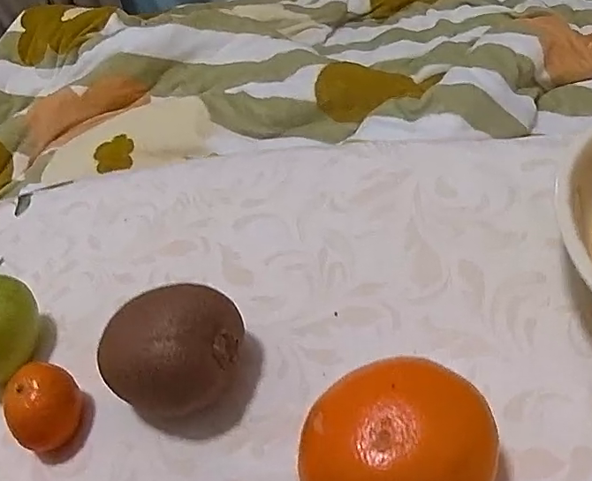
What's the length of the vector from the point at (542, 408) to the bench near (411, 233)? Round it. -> 11 cm
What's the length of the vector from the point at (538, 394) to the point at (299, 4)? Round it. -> 105 cm
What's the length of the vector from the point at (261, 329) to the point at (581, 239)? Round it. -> 13 cm
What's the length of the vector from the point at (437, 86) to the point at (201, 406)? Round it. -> 50 cm
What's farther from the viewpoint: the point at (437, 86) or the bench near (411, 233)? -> The point at (437, 86)
